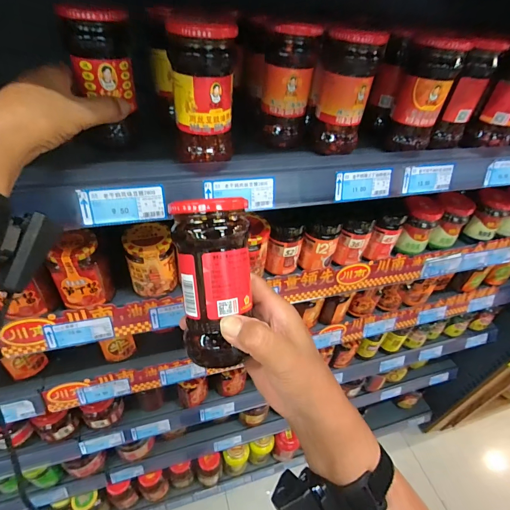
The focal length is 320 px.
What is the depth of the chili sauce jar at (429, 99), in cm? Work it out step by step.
Opposite edges: (445, 36), (394, 151)
Actual size ≈ 16.1 cm
Apparent size = √((445 - 394)² + (151 - 36)²) = 126 px
Depth = focal length · actual size / apparent size = 320 · 16.1 / 126 = 40.9 cm
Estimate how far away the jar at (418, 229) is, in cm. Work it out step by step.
Opposite edges: (426, 196), (413, 255)
Actual size ≈ 10.9 cm
Apparent size = √((426 - 413)² + (255 - 196)²) = 60 px
Depth = focal length · actual size / apparent size = 320 · 10.9 / 60 = 58.1 cm
